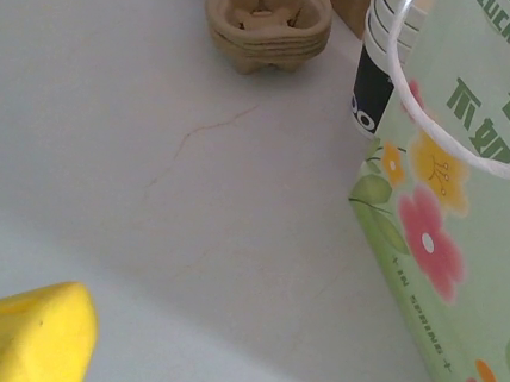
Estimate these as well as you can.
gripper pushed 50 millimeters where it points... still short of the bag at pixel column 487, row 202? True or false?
True
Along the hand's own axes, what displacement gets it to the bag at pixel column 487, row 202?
It's 7.3 centimeters to the right, 4.8 centimeters down and 10.7 centimeters forward in the gripper's frame.
